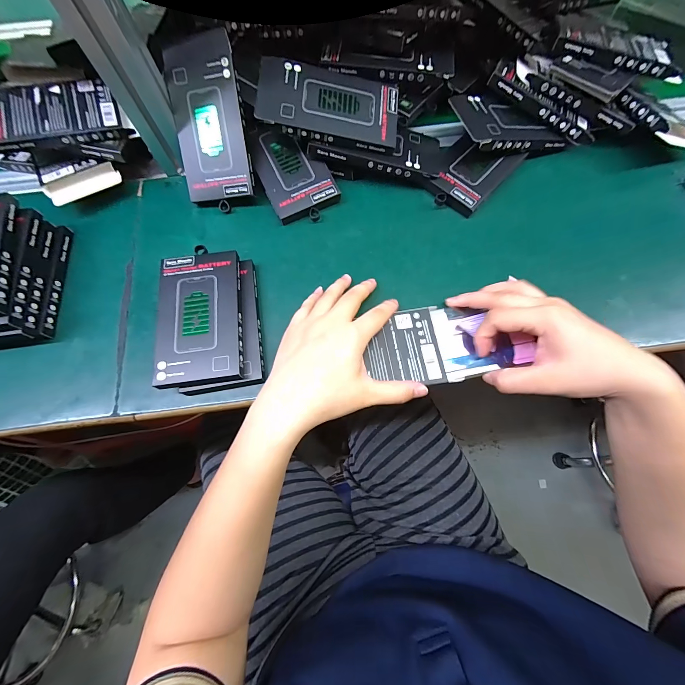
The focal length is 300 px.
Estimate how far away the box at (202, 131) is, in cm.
32.7
